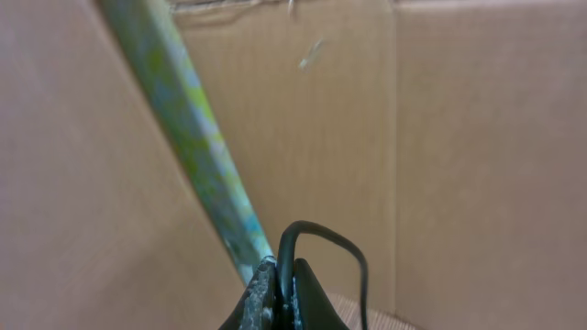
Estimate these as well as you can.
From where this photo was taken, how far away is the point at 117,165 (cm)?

The camera is 28.5 cm from the point at 117,165.

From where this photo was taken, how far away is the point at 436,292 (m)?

The point at 436,292 sits about 0.341 m away.

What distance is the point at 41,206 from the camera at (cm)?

I'd say 24.2 cm.

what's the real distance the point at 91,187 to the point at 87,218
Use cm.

It comes to 3.0 cm.

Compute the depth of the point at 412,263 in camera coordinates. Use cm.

It's 32.9 cm away.

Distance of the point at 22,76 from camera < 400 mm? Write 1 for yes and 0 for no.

1

